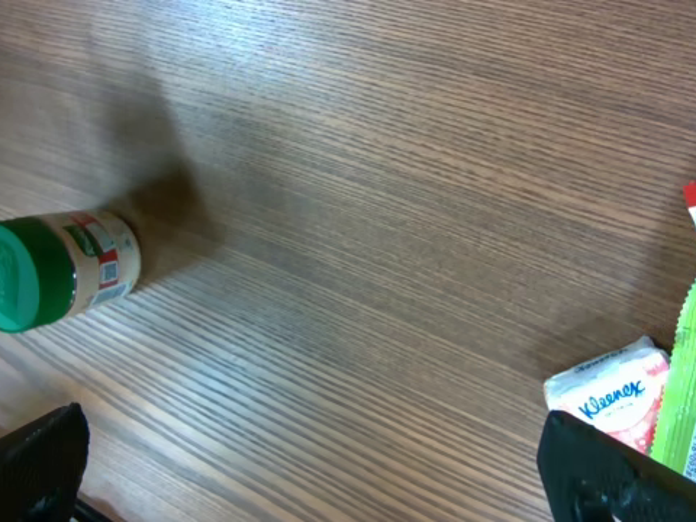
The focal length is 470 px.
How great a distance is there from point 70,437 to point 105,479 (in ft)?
1.19

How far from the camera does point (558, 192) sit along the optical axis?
0.23 m

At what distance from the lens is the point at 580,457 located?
8.3cm

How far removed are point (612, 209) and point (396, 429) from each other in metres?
0.17

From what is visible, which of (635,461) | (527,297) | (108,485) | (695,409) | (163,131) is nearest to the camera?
(635,461)

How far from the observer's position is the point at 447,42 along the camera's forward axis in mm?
237

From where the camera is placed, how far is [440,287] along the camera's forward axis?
26.1cm

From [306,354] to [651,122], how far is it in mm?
215

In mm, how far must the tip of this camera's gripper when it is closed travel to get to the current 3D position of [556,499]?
48

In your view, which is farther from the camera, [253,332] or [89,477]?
[89,477]

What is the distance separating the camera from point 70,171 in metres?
0.33

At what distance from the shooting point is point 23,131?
0.33 metres

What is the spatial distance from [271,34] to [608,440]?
10.09 inches

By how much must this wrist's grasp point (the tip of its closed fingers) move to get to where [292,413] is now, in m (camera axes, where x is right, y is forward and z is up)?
(-0.030, 0.212, -0.066)

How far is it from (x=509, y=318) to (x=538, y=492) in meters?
0.10

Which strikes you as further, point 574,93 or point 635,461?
point 574,93

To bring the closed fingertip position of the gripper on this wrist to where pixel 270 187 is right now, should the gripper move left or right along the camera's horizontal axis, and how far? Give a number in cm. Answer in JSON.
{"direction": "left", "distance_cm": 4.0}

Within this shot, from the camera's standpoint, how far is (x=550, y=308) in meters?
0.25

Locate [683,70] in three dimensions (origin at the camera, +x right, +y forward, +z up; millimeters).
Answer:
(144, 212, 82)

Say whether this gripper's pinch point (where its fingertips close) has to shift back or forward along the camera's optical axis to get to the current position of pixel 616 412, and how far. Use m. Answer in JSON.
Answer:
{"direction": "forward", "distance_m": 0.125}

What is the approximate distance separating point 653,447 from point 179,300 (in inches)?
10.89

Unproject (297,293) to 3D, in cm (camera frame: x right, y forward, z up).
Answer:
(-3.1, 28.8, -2.0)

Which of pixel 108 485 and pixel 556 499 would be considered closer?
pixel 556 499

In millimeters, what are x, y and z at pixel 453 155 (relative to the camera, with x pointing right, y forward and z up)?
(54, 246, 54)

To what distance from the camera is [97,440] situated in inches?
14.63

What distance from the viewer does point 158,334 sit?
329 mm

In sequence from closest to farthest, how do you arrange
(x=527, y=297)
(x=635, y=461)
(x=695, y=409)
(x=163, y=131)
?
(x=635, y=461), (x=695, y=409), (x=527, y=297), (x=163, y=131)
